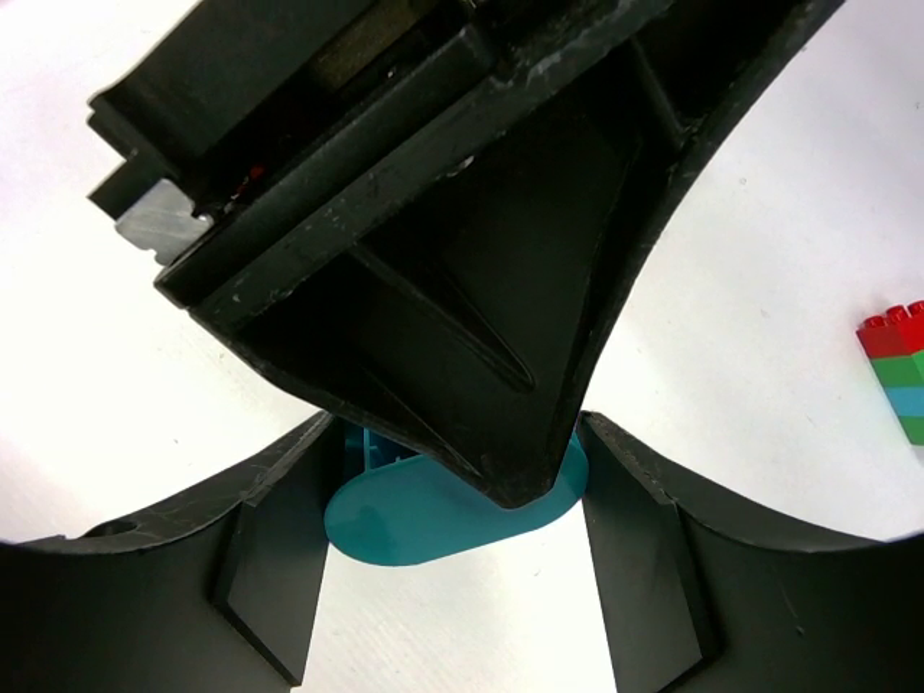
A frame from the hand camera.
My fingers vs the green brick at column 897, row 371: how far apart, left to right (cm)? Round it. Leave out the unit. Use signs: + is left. -26
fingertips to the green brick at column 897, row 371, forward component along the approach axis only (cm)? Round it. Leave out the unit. 12
